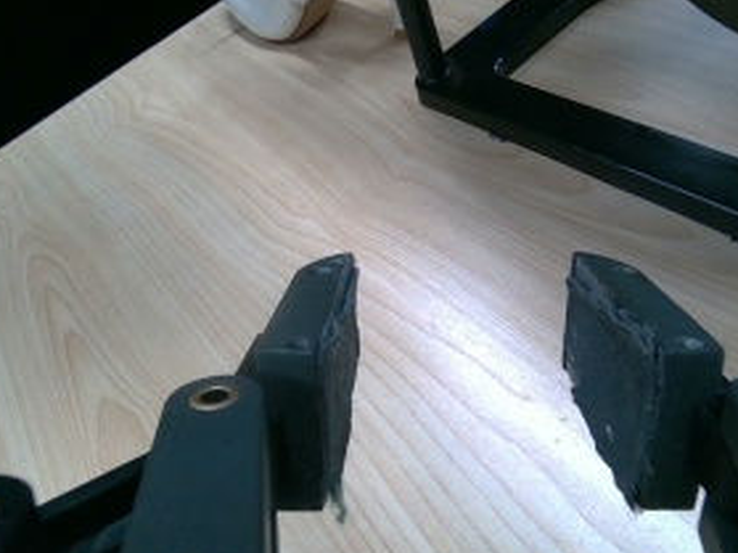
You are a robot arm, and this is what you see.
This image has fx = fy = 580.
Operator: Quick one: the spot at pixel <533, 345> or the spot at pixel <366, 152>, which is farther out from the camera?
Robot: The spot at pixel <366, 152>
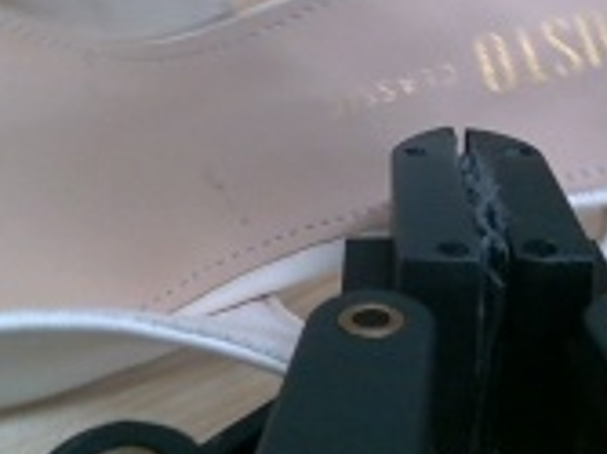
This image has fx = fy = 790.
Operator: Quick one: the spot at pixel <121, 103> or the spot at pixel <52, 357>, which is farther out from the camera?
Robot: The spot at pixel <121, 103>
